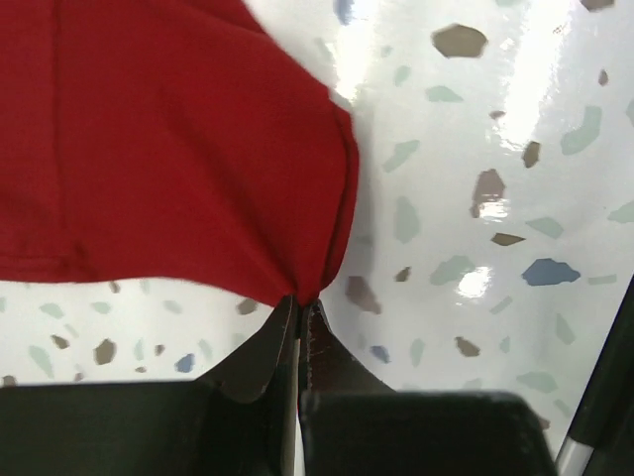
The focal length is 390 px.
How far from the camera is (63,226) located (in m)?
0.211

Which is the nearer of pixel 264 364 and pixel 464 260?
pixel 264 364

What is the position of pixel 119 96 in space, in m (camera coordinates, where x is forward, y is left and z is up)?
(0.186, 0.099, 0.070)

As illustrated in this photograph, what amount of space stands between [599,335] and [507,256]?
0.172 ft

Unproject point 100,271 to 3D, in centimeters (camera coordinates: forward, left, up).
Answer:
(21.8, 12.7, -1.7)

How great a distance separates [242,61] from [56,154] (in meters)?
0.114

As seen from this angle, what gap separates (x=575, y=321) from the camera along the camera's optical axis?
16.7cm

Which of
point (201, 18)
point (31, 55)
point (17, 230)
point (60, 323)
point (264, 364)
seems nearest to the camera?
point (264, 364)

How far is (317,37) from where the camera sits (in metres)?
0.164

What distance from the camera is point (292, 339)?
100mm

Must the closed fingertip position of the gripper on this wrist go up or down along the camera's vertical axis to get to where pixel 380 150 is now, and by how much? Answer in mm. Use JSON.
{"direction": "up", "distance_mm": 64}

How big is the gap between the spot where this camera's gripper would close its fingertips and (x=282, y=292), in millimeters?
37

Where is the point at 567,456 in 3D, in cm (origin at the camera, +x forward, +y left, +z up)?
(18.1, -11.6, -10.2)

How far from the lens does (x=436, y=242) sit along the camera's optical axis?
0.173 metres

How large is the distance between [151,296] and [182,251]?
0.133 feet

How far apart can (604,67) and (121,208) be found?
0.224 m

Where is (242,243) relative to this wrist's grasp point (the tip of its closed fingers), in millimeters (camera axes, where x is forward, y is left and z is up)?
(38, 31, 23)

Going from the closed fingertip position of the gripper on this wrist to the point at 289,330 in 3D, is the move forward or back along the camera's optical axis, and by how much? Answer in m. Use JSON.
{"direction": "back", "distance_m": 0.042}

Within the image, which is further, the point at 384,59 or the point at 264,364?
the point at 384,59

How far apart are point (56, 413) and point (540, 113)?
0.174 m

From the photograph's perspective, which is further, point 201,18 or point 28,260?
point 28,260

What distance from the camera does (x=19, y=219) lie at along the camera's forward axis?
216 millimetres

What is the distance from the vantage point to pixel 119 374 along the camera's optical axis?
0.237 meters

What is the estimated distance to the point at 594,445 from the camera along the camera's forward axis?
0.566ft

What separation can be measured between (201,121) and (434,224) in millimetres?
118

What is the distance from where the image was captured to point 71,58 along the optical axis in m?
0.186

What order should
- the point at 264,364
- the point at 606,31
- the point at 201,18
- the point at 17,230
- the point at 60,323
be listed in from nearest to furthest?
the point at 264,364 < the point at 606,31 < the point at 201,18 < the point at 17,230 < the point at 60,323
